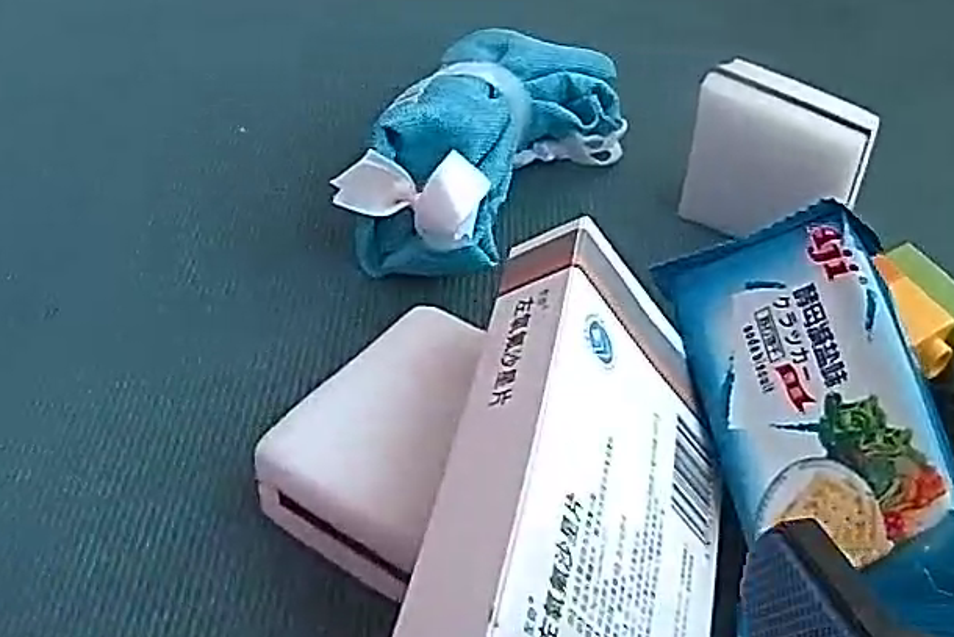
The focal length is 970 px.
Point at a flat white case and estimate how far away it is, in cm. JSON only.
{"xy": [366, 467], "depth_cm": 19.2}
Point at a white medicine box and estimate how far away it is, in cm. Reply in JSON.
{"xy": [570, 529], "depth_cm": 14.9}
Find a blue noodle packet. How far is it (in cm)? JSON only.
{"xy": [820, 388], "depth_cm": 18.4}
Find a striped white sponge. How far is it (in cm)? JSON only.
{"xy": [781, 146], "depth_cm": 25.4}
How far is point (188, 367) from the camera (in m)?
0.255
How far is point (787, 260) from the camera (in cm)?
20.0
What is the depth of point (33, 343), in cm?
26.6
